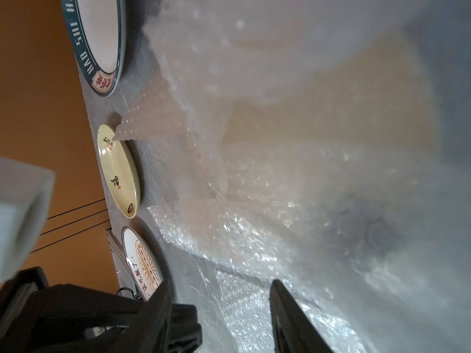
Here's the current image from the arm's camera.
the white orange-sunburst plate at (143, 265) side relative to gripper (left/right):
Left.
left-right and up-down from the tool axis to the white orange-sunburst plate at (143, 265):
Left by 16.5 centimeters / down by 25.6 centimeters.
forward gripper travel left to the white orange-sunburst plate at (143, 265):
23.9 centimeters.
